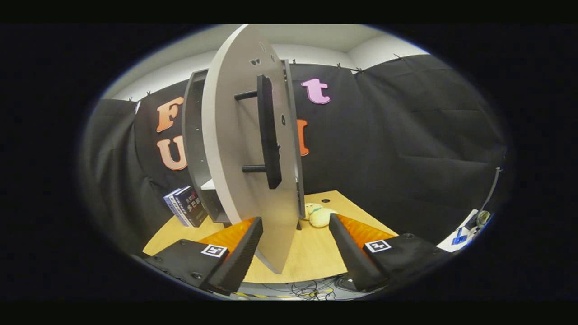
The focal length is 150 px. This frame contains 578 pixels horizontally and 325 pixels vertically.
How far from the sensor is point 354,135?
1084 mm

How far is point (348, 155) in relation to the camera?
1.115 metres

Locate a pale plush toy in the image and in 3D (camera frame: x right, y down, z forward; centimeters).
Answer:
(318, 215), at (13.3, 27.8, 70.8)

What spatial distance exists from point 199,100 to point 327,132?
2.896 ft

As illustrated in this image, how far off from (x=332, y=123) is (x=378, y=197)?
0.821 meters

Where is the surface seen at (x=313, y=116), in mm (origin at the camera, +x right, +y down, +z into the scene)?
(153, -441, 1022)

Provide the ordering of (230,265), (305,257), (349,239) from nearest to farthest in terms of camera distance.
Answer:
1. (230,265)
2. (349,239)
3. (305,257)

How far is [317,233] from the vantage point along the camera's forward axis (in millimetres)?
673

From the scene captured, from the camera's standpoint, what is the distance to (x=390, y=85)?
783 mm

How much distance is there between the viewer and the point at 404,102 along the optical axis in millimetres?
731

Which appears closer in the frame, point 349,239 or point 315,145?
point 349,239

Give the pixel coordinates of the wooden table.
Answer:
(311, 257)

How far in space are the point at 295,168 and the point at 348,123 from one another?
31.42 inches

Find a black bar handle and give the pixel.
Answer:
[269, 135]

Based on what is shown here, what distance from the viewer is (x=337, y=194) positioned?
1.092m

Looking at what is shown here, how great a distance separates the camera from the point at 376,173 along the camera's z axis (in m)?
1.101

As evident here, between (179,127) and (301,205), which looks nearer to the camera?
(301,205)

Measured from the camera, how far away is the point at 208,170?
0.593 metres

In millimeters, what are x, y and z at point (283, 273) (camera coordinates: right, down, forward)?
(-34, 449, 412)

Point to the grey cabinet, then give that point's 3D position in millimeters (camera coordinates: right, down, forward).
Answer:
[193,135], at (-382, -145, 467)

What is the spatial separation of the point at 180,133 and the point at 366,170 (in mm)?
1500
